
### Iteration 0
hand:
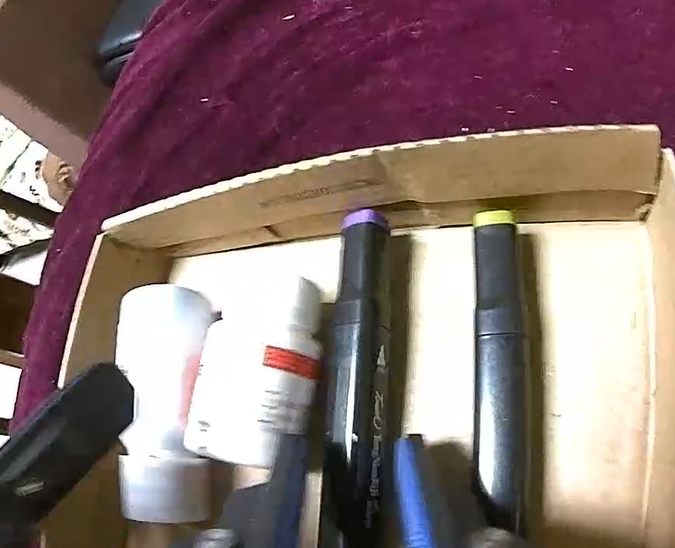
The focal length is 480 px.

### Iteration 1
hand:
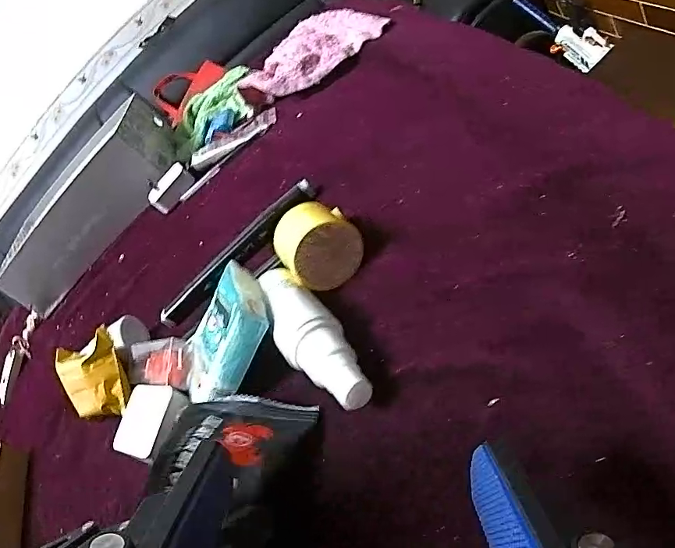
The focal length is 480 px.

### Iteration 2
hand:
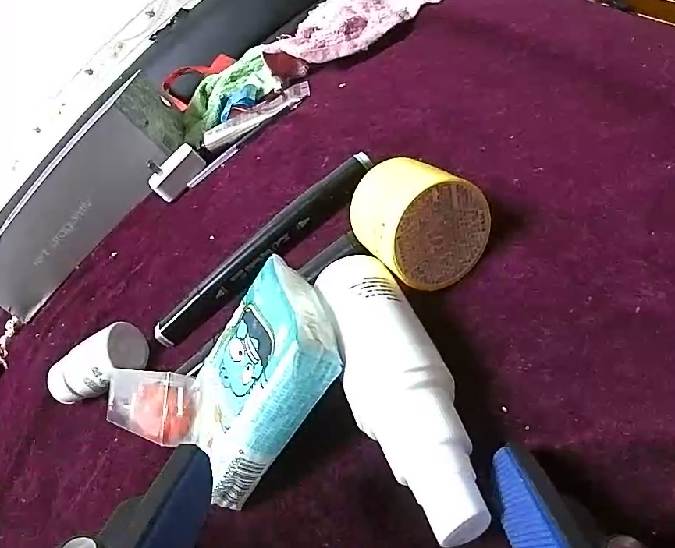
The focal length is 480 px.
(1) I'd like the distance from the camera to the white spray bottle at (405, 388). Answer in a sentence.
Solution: From the look of it, the white spray bottle at (405, 388) is 118 mm from the camera.
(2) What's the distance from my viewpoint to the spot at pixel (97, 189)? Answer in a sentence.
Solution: The spot at pixel (97, 189) has a depth from the camera of 431 mm.
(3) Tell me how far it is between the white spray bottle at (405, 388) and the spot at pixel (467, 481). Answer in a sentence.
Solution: Going straight from the white spray bottle at (405, 388) to the spot at pixel (467, 481) covers 29 mm.
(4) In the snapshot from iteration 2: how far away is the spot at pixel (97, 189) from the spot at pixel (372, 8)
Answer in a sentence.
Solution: A string stretched from the spot at pixel (372, 8) to the spot at pixel (97, 189) would measure 305 mm.
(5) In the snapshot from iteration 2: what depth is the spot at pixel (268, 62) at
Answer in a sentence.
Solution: The spot at pixel (268, 62) has a depth from the camera of 382 mm.
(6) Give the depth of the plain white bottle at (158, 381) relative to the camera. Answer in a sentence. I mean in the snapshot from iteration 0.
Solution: The plain white bottle at (158, 381) is at a depth of 140 mm.
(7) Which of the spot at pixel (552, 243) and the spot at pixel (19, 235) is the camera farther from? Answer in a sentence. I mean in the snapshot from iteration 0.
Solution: Of the spot at pixel (552, 243) and the spot at pixel (19, 235), the one with the larger depth is the spot at pixel (19, 235).
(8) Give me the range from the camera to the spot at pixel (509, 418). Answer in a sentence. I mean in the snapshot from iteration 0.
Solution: The depth at the spot at pixel (509, 418) is 101 mm.
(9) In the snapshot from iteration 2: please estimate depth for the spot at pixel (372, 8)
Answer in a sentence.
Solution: From where the picture was taken, the spot at pixel (372, 8) is about 354 mm away.
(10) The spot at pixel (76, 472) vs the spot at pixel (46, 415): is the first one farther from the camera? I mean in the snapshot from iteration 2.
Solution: no
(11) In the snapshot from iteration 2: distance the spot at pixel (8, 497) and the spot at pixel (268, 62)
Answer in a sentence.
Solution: A straight line from the spot at pixel (8, 497) to the spot at pixel (268, 62) would be 410 mm long.
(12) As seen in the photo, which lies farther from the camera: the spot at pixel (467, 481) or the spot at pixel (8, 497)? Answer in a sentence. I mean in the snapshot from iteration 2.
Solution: Out of the spot at pixel (467, 481) and the spot at pixel (8, 497), the one further from the camera is the spot at pixel (8, 497).
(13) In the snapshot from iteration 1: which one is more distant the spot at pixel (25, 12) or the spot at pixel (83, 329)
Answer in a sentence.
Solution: Of the spot at pixel (25, 12) and the spot at pixel (83, 329), the one with the larger depth is the spot at pixel (25, 12).
